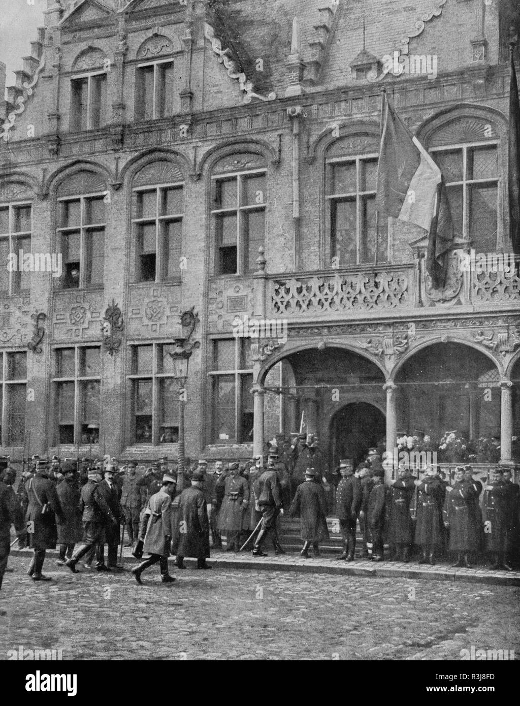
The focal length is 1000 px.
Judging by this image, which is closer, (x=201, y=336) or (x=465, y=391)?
(x=465, y=391)

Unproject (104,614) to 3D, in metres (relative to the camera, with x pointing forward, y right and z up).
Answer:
(11.68, -1.81, -3.05)

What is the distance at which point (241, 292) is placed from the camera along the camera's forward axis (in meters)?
22.9

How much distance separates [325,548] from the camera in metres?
17.9

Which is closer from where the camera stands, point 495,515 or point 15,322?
point 495,515

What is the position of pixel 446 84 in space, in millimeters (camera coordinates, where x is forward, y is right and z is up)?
(21094, 3920, 5664)

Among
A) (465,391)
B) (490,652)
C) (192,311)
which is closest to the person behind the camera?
(490,652)

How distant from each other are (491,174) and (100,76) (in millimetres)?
9559

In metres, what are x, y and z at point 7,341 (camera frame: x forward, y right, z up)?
(24.22, -6.11, 0.28)

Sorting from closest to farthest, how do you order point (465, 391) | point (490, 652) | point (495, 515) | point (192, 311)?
point (490, 652) → point (495, 515) → point (465, 391) → point (192, 311)

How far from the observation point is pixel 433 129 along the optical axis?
835 inches

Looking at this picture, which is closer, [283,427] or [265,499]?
[265,499]

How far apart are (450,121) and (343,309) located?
488cm

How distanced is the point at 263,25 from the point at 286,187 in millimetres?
4342

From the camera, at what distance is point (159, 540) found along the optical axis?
13805 millimetres

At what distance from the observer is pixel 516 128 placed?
55.1 ft

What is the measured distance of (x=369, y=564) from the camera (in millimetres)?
16094

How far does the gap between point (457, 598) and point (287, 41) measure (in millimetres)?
15245

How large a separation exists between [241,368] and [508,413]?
7.20 metres

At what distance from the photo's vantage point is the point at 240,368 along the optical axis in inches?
901

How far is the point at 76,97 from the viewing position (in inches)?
938

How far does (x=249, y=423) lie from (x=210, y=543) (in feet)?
12.2

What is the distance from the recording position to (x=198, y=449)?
22.5 m
